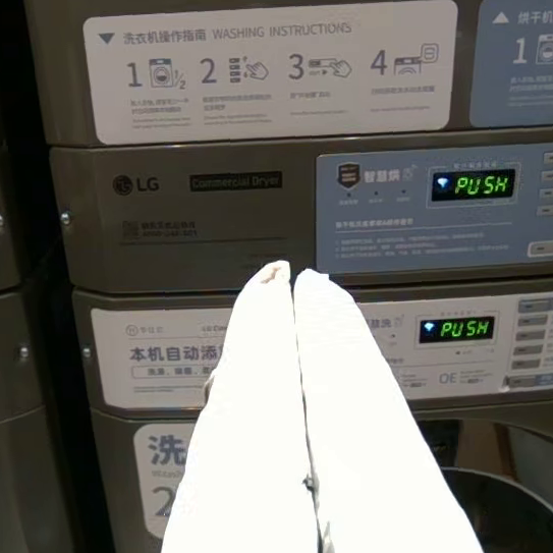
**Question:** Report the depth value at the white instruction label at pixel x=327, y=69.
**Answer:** 517 millimetres.

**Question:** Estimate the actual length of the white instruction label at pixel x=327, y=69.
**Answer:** 283 millimetres.

